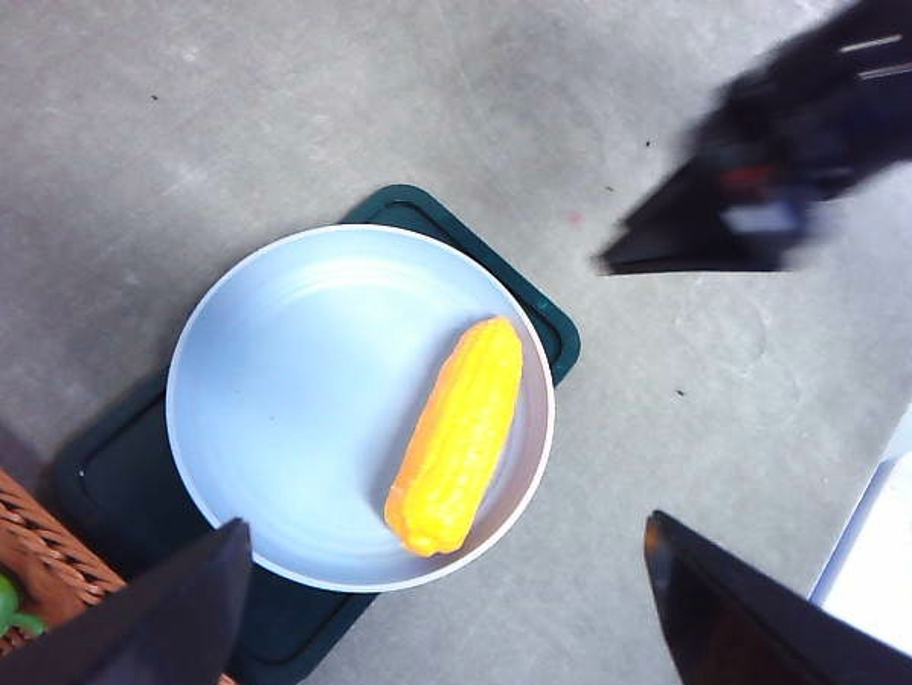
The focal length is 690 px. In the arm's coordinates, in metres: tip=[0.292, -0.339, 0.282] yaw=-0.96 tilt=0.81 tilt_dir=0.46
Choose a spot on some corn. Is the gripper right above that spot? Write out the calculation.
Corn: at (461, 434)
Going straight down, the gripper lands at: (375, 636)
Error right in the picture ≈ 0.035 m
Error up in the picture ≈ 0.090 m
Picture right, in the arm's axes = (cos(yaw), sin(yaw)) = (cos(-0.96), sin(-0.96)) = (0.574, -0.819)
Picture up, in the arm's axes = (-sin(yaw), cos(yaw)) = (0.819, 0.574)
Move = error right × picture right + error up × picture up = 0.035 × (0.574, -0.819) + 0.090 × (0.819, 0.574) = (0.094, 0.023) m
New position = tip + move = (0.292, -0.339) + (0.094, 0.023) = (0.386, -0.316) m
Length of the move = √(0.094² + 0.023²) = 0.097 m
Lined up (within 0.02 m)? 0.097 ≥ 0.02, so no
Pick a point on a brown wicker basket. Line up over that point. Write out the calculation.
Brown wicker basket: at (0, 527)
Going straight down, the gripper lands at: (375, 636)
Error right in the picture ≈ -0.159 m
Error up in the picture ≈ 0.036 m
Picture right, in the arm's axes = (cos(yaw), sin(yaw)) = (cos(-0.96), sin(-0.96)) = (0.574, -0.819)
Picture up, in the arm's axes = (-sin(yaw), cos(yaw)) = (0.819, 0.574)
Move = error right × picture right + error up × picture up = -0.159 × (0.574, -0.819) + 0.036 × (0.819, 0.574) = (-0.062, 0.151) m
New position = tip + move = (0.292, -0.339) + (-0.062, 0.151) = (0.230, -0.188) m
Length of the move = √((-0.062)² + 0.151²) = 0.163 m
Lined up before moving (within 0.02 m)? 0.163 ≥ 0.02, so no
